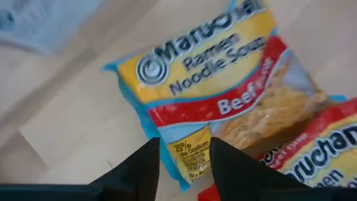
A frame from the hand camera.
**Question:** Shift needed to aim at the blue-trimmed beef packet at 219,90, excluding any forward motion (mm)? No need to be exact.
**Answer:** 26 mm right, 22 mm up

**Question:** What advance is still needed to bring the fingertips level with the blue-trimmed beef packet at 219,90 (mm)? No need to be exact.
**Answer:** about 36 mm

